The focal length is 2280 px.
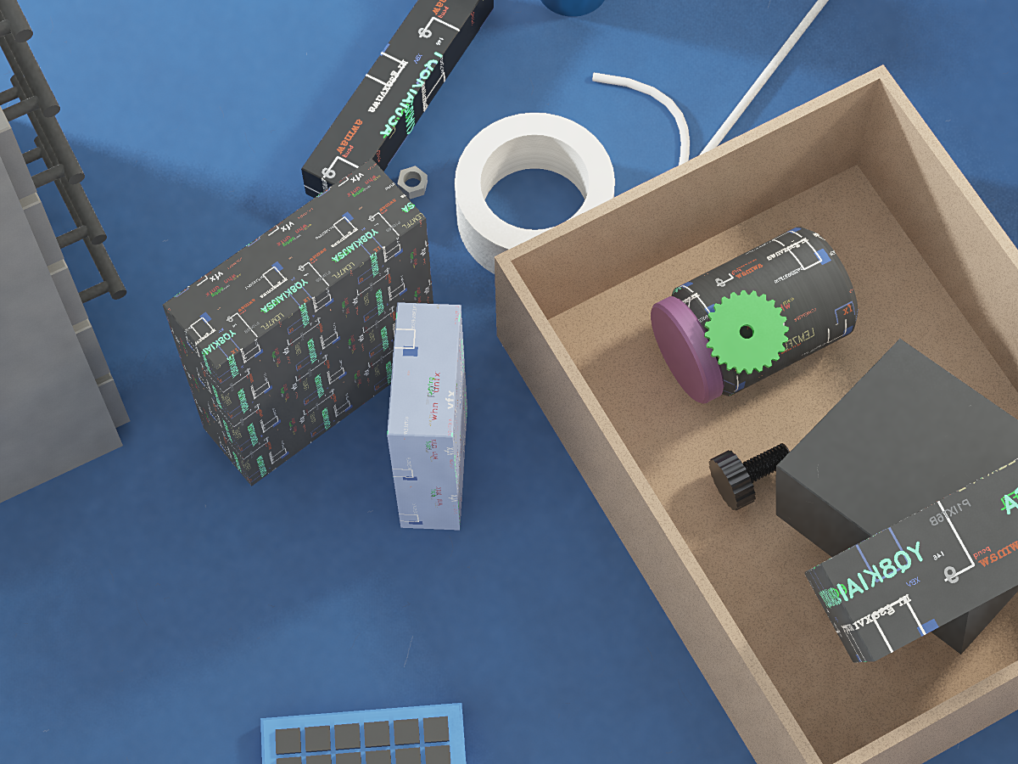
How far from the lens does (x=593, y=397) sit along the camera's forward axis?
4.729 ft

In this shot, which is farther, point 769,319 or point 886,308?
point 886,308

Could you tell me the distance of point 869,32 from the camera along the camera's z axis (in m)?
1.692

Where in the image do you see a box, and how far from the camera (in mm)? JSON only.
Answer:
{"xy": [302, 320], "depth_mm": 1403}

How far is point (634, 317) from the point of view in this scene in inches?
62.76

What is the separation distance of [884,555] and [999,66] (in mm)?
512

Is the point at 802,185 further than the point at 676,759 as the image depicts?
Yes

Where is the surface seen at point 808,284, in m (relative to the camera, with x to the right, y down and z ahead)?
(0.199, -0.065, 1.514)

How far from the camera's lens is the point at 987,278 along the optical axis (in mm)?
1527

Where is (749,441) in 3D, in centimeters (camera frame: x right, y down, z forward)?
(16.4, 4.1, 155.5)

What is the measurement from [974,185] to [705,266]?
20.7cm

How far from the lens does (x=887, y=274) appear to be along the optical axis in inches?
63.24

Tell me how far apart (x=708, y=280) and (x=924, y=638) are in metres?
0.276

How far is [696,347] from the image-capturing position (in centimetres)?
150.1

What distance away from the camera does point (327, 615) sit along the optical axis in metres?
1.509

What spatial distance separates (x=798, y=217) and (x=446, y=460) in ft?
1.183

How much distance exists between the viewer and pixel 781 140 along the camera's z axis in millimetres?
1540

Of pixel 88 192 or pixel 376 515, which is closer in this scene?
pixel 376 515
